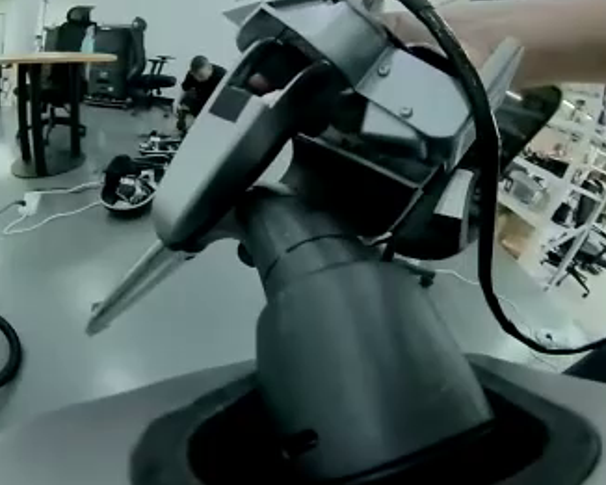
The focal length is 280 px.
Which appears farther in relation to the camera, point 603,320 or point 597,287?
point 597,287

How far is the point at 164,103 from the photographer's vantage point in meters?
3.715

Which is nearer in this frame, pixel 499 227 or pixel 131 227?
pixel 131 227

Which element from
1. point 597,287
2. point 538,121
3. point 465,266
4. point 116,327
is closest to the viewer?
point 538,121

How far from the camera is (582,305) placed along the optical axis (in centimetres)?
188.6

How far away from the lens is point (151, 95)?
3.536 meters

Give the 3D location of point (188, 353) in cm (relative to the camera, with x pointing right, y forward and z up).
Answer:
(-39.4, 93.1, -37.7)

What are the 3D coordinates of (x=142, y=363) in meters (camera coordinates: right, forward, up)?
(-0.531, 0.862, -0.392)

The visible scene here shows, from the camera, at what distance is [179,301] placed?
3.612 feet

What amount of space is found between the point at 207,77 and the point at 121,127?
44.88 inches

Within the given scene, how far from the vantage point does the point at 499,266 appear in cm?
174.3

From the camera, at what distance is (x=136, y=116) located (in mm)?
3161

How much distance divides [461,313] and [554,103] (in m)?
1.075

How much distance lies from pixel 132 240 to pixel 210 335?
26.95 inches

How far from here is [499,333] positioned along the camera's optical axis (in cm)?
117.9

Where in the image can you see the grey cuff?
(348, 327)

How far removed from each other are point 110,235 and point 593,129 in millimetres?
3064

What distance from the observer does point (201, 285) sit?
120.1cm
